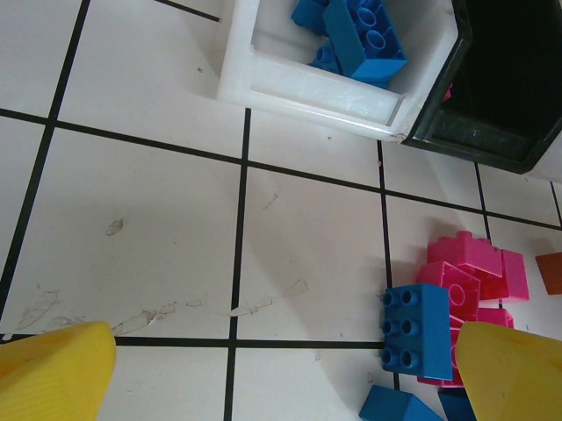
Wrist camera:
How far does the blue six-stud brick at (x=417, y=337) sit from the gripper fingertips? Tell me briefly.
Roughly 0.120 metres.
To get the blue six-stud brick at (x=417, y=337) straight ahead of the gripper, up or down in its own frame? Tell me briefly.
Go down.
